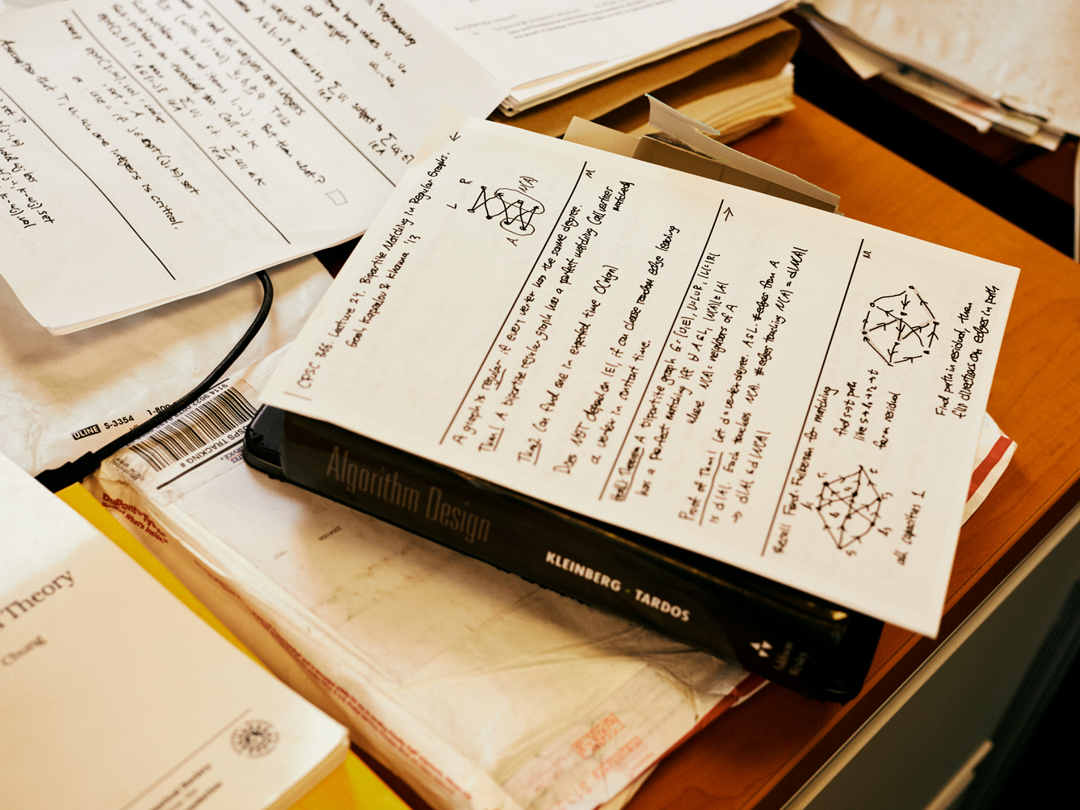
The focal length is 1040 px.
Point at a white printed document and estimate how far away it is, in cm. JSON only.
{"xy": [671, 358], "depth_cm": 40.8}
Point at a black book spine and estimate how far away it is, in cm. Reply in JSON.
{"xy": [582, 558], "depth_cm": 37.6}
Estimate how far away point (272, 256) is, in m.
0.50
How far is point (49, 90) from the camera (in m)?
0.53
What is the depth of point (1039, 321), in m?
0.54
